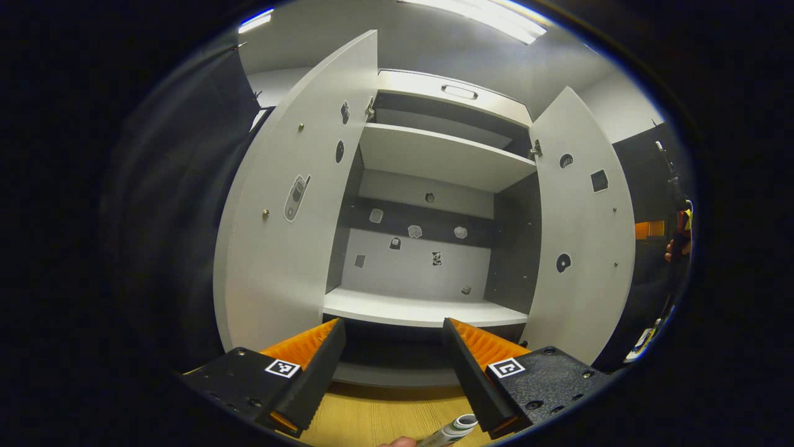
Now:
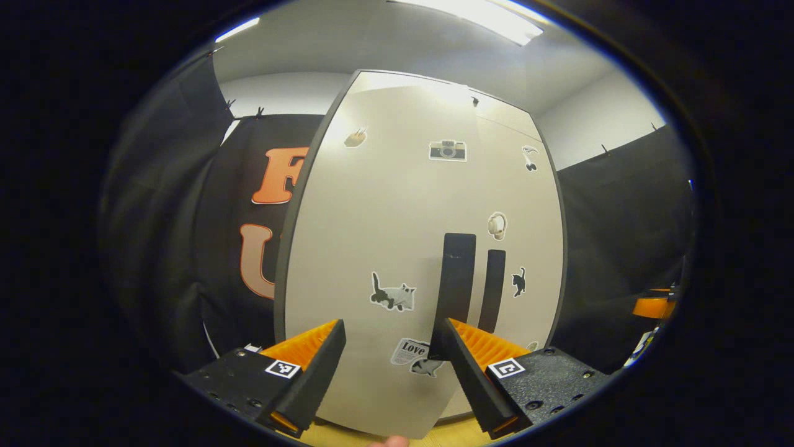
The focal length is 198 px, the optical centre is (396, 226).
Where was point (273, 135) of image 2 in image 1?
hidden
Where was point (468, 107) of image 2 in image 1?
[467, 101]
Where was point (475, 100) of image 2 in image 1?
[475, 95]
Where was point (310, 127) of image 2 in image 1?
hidden
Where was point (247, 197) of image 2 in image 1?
hidden
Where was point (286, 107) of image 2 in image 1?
hidden
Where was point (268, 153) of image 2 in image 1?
hidden
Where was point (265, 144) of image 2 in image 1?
hidden
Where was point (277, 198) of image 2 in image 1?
hidden
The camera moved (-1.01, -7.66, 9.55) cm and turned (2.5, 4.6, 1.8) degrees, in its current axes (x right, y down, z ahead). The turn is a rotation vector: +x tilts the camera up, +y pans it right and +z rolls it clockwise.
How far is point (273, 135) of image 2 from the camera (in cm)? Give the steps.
In image 1: hidden, so can't triangulate
Depth by eye ~ 73.0 cm
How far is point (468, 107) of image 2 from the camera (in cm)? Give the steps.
In image 1: (467, 101)
Lens distortion: too large to triangulate
Depth by eye ~ 36.5 cm
